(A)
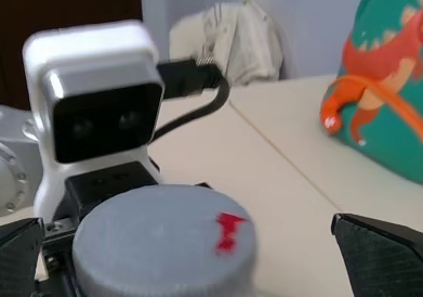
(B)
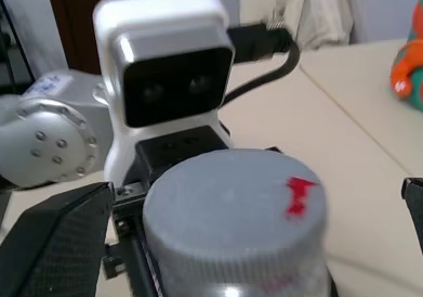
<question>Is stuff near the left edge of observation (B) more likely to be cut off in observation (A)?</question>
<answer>Yes</answer>
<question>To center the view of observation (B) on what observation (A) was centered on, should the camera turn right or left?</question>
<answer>Right</answer>
